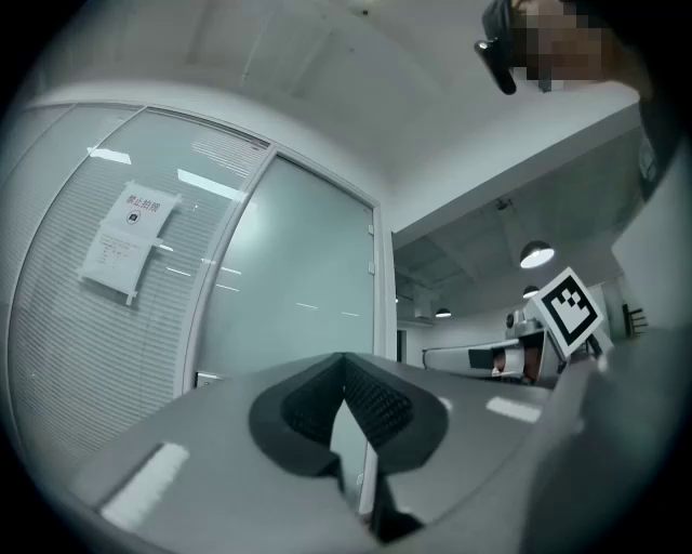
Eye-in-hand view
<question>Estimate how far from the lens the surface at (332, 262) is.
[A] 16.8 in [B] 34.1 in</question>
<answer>[B]</answer>
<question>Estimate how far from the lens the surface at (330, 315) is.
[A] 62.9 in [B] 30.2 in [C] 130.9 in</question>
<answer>[B]</answer>
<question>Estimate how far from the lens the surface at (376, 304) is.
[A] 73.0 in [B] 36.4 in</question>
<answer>[B]</answer>
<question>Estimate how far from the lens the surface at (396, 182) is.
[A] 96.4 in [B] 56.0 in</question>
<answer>[B]</answer>
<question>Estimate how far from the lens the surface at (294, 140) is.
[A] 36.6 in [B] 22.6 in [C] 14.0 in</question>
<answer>[A]</answer>
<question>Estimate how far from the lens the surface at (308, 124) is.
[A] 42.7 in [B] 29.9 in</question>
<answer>[A]</answer>
